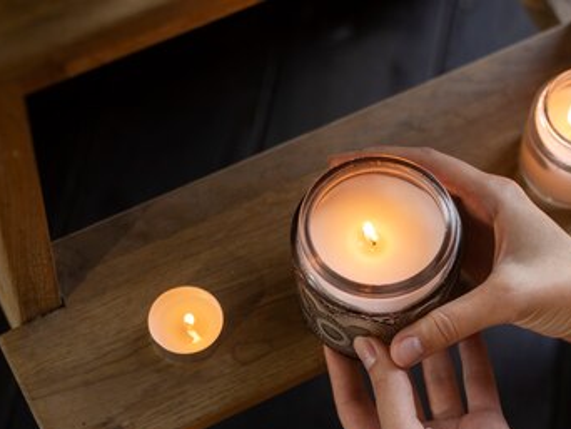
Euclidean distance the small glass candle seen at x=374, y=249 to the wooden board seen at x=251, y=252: 10.4 cm
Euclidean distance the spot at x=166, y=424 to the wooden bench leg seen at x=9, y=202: 15.9 cm
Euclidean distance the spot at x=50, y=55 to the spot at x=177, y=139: 54.0 cm
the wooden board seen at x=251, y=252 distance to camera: 101.1 cm
